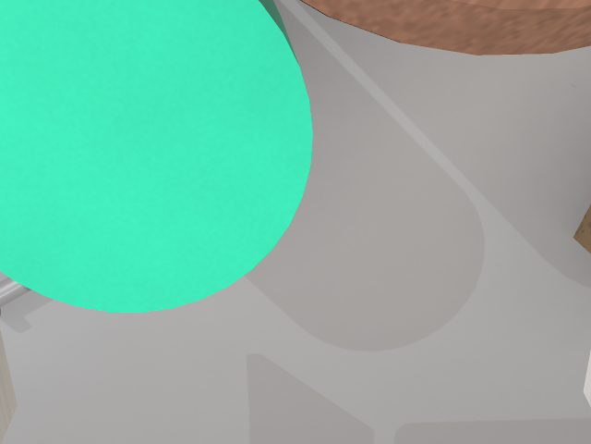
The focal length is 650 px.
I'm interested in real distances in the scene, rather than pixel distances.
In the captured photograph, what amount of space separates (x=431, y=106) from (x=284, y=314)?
7.1 cm

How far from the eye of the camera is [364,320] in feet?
0.616

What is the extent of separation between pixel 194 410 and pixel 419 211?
0.091 meters

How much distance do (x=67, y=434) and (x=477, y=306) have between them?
12.9cm

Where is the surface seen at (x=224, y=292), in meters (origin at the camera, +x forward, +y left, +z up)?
(0.182, 0.020, -0.020)

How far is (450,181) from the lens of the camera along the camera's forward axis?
0.172 meters

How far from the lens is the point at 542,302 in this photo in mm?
189

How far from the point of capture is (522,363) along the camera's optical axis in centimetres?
19.7

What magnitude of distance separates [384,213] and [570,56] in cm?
6.1

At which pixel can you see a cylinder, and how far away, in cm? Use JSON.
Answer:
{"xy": [113, 141], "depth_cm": 9.3}

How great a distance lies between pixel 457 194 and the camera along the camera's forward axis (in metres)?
0.174

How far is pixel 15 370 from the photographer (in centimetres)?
18.8

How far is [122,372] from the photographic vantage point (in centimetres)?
19.0

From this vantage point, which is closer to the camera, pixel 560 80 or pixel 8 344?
pixel 560 80

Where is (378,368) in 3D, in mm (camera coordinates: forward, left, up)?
(195, -25, -44)

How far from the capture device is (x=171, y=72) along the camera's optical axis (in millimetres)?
89

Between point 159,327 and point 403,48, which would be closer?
point 403,48
